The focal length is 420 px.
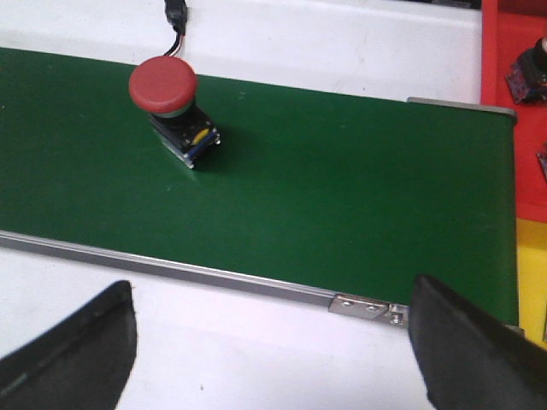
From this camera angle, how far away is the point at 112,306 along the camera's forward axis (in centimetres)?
9.7

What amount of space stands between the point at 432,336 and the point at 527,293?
27.5 cm

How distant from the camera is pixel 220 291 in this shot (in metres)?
0.336

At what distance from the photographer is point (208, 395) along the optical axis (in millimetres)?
307

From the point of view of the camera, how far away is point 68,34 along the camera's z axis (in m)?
0.441

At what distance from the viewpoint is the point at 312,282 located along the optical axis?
265 mm

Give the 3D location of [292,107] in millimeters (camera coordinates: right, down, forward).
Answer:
(16, -66, 313)

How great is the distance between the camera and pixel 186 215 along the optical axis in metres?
0.285

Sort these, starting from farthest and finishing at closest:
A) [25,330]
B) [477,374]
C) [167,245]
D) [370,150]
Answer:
[25,330] > [370,150] > [167,245] > [477,374]

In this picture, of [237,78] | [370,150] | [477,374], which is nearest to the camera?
[477,374]

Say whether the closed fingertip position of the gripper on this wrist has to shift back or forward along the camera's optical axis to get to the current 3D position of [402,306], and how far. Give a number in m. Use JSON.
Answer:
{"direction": "forward", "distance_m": 0.141}

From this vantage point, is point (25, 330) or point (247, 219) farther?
point (25, 330)

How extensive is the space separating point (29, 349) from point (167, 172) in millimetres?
225

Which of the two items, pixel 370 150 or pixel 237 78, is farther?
pixel 237 78

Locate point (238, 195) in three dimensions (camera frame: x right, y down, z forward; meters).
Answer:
(-0.023, 0.000, 0.290)

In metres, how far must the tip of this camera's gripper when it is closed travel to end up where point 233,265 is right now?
0.158

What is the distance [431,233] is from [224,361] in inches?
6.90

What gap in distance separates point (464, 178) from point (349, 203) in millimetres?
80

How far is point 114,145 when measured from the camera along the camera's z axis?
0.307 metres

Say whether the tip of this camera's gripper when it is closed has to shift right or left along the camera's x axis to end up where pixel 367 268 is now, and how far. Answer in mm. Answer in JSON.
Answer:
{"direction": "right", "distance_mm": 58}

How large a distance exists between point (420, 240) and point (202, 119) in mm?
159

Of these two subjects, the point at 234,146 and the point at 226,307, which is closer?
the point at 234,146

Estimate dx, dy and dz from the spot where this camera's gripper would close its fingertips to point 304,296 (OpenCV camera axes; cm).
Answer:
(2.0, 3.6, 16.6)

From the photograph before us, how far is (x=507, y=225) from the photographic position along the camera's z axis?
27.6 cm

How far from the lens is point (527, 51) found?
357mm

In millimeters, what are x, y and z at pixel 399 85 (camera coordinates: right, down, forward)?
(121, -103, 399)
